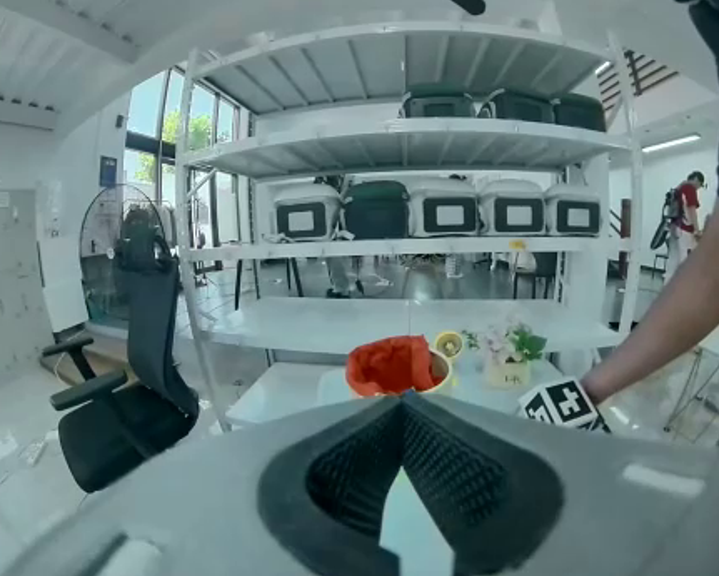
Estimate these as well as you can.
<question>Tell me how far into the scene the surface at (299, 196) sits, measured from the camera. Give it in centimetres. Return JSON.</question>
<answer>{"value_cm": 102.7}</answer>
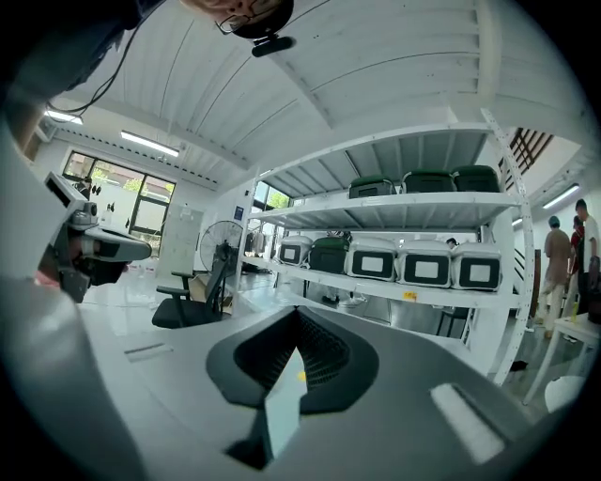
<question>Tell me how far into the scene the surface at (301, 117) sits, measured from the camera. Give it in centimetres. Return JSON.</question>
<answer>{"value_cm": 153.9}</answer>
